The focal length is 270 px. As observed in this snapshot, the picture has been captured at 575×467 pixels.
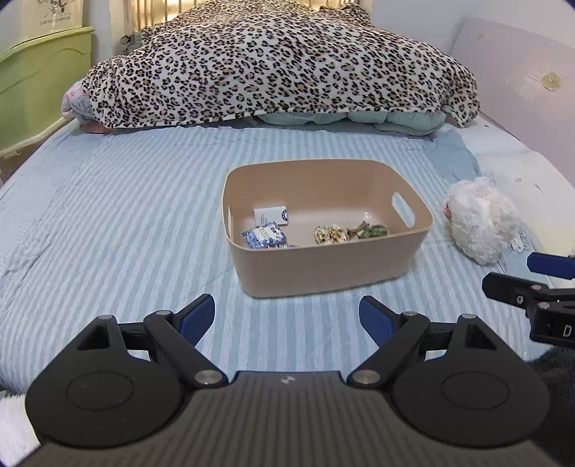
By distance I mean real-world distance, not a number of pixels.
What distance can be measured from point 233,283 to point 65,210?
0.464 metres

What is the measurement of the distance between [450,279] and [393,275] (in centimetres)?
12.5

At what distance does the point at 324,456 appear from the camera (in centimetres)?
3.6

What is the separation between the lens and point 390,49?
647 millimetres

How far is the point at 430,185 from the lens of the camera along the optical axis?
2.055 ft

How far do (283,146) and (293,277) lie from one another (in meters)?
0.476

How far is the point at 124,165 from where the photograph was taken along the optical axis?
0.607 metres

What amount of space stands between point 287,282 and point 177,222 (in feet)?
0.834

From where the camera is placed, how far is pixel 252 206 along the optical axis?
0.478 meters

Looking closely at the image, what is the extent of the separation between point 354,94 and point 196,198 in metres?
0.562

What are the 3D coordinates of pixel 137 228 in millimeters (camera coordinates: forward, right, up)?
(448, -283, 11)

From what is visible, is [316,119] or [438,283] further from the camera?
[316,119]

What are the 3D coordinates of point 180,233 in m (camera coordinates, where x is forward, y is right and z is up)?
(0.450, -0.192, 0.001)

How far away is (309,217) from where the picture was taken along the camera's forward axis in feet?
1.660

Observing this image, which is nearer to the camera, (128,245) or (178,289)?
(178,289)

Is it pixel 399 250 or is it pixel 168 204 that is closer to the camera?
pixel 399 250

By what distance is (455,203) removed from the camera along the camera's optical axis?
42.4cm

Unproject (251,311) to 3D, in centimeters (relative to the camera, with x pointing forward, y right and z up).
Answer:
(35.7, -5.1, -10.7)

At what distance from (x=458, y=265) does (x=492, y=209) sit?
12.8 cm

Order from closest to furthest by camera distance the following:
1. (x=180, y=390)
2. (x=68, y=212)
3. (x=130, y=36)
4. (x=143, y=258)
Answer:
(x=180, y=390) < (x=143, y=258) < (x=68, y=212) < (x=130, y=36)

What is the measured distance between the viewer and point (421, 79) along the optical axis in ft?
2.209

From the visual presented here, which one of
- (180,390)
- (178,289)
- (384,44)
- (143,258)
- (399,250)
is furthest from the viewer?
(384,44)

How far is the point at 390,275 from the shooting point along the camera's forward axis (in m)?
0.391
